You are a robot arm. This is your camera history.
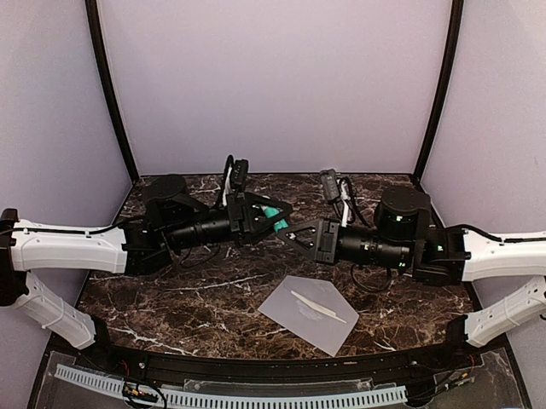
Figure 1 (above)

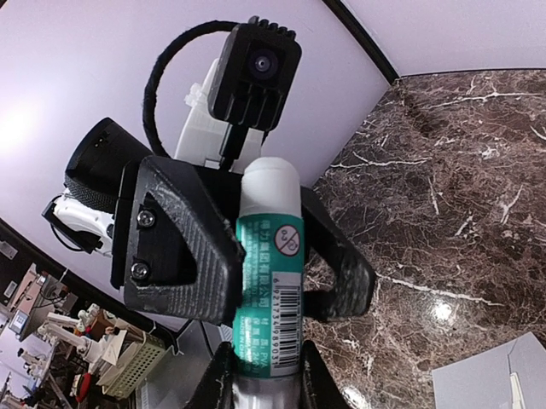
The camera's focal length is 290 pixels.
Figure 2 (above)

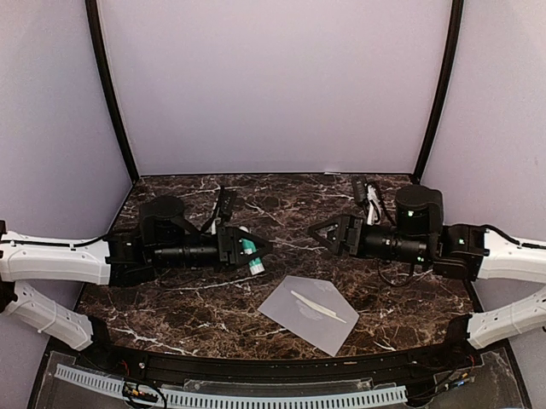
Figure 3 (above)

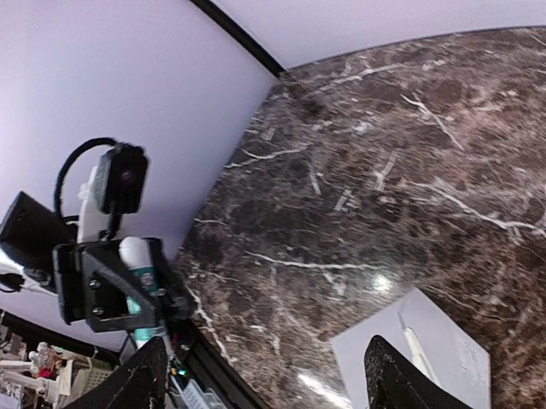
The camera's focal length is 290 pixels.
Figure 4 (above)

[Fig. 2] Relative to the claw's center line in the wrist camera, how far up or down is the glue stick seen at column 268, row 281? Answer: Offset is 3.0cm up.
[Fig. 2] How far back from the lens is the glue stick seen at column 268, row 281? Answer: Roughly 8.5cm from the viewpoint.
